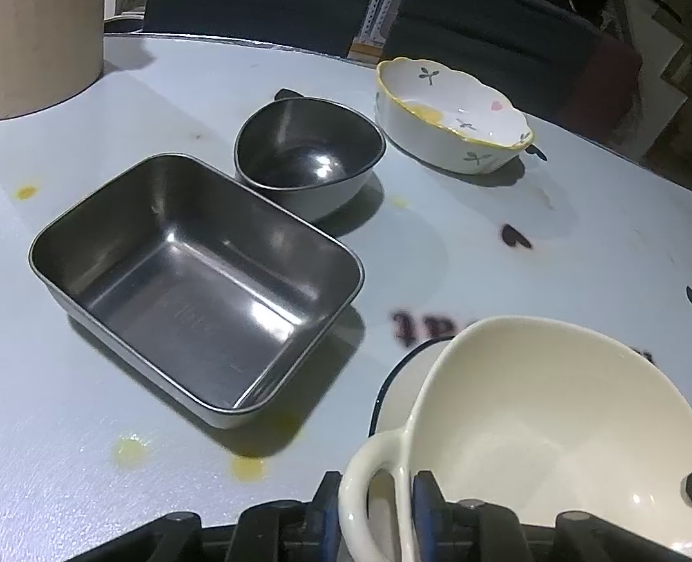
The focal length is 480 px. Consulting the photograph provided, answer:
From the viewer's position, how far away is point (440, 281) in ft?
0.986

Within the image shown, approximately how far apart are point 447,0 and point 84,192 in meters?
0.711

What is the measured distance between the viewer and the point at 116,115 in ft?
1.106

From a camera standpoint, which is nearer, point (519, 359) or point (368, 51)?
point (519, 359)

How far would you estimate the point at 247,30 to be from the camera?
0.775 m

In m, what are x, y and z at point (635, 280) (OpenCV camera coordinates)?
(0.257, -0.011, 0.379)

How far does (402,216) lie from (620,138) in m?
2.226

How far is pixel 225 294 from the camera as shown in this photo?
0.250 meters

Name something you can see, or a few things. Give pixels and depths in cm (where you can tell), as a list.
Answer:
- round steel bowl (311, 153): 33.4 cm
- cream two-handled bowl (548, 416): 21.0 cm
- beige container (27, 9)
- flowered ceramic bowl (452, 114): 44.7 cm
- rectangular steel tray (194, 281): 25.0 cm

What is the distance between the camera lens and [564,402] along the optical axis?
0.210 metres

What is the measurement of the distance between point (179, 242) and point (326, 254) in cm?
9.1

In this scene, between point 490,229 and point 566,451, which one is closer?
point 566,451

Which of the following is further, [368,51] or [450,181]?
[368,51]

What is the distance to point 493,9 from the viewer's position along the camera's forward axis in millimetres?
741

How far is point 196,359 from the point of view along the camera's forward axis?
0.222 metres

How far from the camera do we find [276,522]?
3.50 inches

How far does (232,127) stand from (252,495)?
272 millimetres

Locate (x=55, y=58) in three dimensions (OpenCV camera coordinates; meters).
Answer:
(-0.230, -0.189, 0.307)
